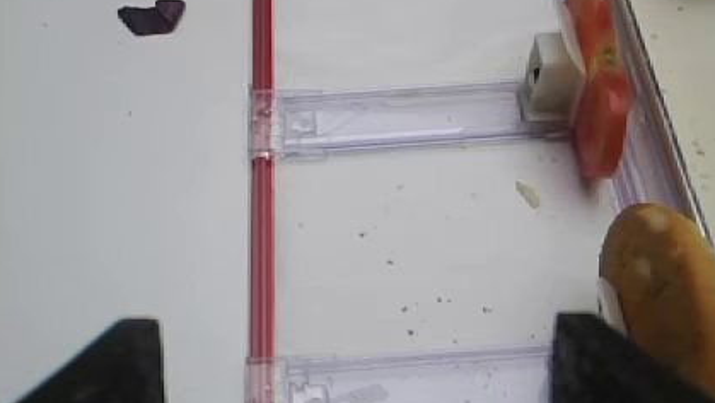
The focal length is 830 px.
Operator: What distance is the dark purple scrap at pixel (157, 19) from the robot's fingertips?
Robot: 36.4 cm
